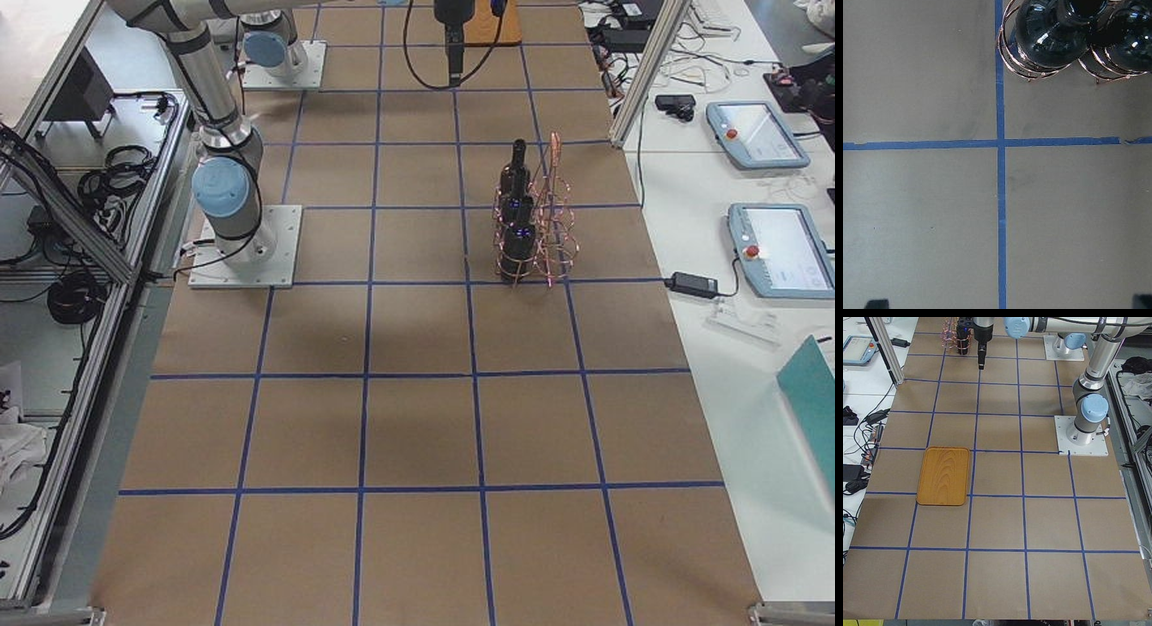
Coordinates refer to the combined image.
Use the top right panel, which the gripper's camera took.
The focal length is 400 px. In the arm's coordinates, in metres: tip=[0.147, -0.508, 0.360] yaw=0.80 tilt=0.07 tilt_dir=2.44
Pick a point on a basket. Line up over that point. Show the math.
Basket: at (1016, 48)
Spot straight below the gripper: (990, 196)
Error right in the picture ≈ 0.025 m
Error up in the picture ≈ 0.159 m
Picture right, in the arm's axes = (cos(yaw), sin(yaw)) = (cos(0.80), sin(0.80)) = (0.697, 0.717)
Picture up, in the arm's axes = (-sin(yaw), cos(yaw)) = (-0.717, 0.697)
Move = error right × picture right + error up × picture up = 0.025 × (0.697, 0.717) + 0.159 × (-0.717, 0.697) = (-0.097, 0.129) m
Goal = tip + move = (0.147, -0.508) + (-0.097, 0.129) = (0.050, -0.379) m
Length of the move = √((-0.097)² + 0.129²) = 0.161 m
Lined up to begin with (within 0.02 m)? 0.161 ≥ 0.02, so no
